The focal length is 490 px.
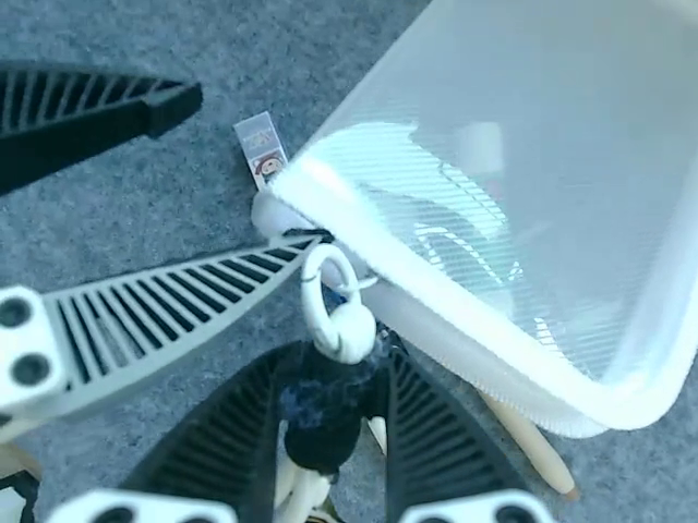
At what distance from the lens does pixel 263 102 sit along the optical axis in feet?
0.750

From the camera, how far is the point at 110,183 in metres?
0.226

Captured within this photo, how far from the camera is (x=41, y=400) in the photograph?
87 millimetres

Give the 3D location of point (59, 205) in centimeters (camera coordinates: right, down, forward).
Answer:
(-13.8, -2.6, 22.5)

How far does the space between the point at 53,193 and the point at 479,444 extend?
221 millimetres

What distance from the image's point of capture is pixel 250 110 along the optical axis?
0.228m

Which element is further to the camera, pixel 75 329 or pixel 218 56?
pixel 218 56

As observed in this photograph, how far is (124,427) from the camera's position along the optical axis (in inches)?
8.29

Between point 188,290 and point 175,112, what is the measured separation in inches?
2.49

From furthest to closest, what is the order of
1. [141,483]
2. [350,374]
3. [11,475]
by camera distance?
1. [11,475]
2. [350,374]
3. [141,483]

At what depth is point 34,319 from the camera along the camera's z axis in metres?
0.089

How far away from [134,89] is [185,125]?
9.4cm

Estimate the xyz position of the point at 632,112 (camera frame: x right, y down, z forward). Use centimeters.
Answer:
(12.0, -6.7, 22.1)

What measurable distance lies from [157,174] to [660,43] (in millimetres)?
238

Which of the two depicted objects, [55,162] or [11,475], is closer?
[55,162]

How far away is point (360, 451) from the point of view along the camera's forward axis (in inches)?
8.18

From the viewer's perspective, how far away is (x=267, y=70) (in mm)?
231

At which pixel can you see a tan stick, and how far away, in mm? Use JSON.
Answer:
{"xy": [529, 441], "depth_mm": 200}
